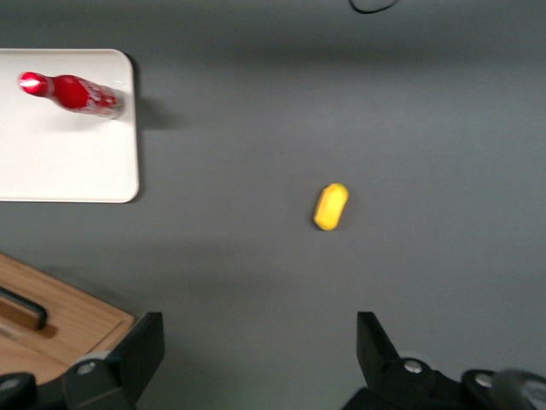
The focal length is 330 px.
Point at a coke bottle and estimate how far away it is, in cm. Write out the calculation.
Position in the image: (78, 95)
Edge pixels: (66, 110), (76, 76)
Span in pixels = sqrt((76 - 66)^2 + (110 - 76)^2) = 35 px
True span: about 5.0 cm
Distance from the camera = focal length * true span / span in pixels = 330 * 5.0 / 35 = 47.1 cm
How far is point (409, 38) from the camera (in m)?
0.552
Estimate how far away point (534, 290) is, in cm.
61.6
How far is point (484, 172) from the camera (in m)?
0.584
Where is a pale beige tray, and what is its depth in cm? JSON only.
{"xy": [60, 163], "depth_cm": 60.3}
